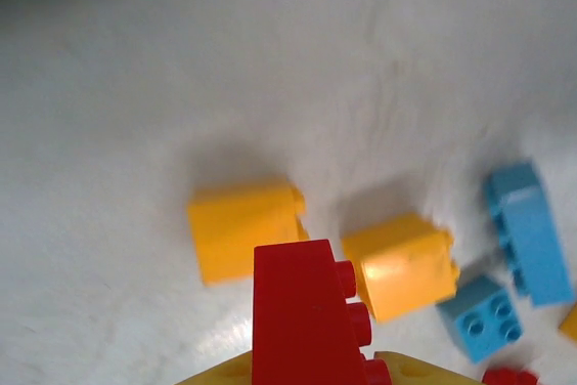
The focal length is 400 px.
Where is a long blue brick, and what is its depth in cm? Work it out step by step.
Pixel: (527, 233)
Opposite edges: (506, 166), (548, 304)
Size in pixels = sqrt((548 - 506)^2 + (304 - 166)^2) = 144 px
Real size ≈ 6.9 cm
Distance = focal length * real size / size in pixels = 400 * 6.9 / 144 = 19.2 cm
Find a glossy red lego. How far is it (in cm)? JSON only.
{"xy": [308, 335], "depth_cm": 7.4}
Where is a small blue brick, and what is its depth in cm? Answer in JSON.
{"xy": [481, 319], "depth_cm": 19.5}
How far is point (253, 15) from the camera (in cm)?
15.8
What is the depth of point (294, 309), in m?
0.080
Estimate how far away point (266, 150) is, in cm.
17.3
